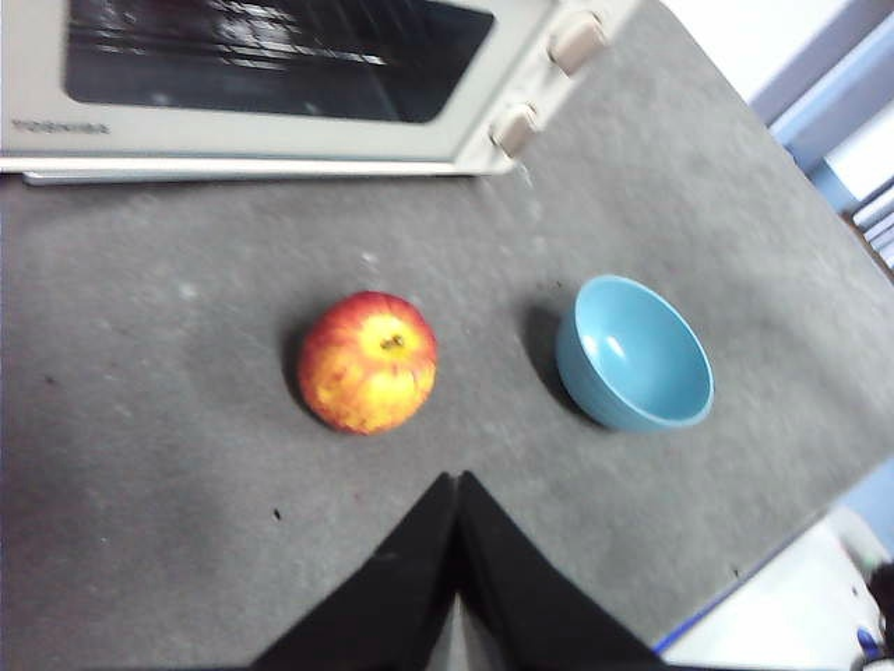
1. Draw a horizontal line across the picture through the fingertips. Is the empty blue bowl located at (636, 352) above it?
Yes.
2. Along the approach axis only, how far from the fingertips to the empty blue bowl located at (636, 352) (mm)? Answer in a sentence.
Ignoring sideways offset, the empty blue bowl located at (636, 352) is ahead of the fingertips along the approach axis by 362mm.
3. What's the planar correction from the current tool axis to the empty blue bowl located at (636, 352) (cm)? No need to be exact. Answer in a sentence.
The in-plane displacement from the gripper axis to the empty blue bowl located at (636, 352) amounts to 14cm to the right and 12cm down.
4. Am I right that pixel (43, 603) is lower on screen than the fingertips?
Yes.
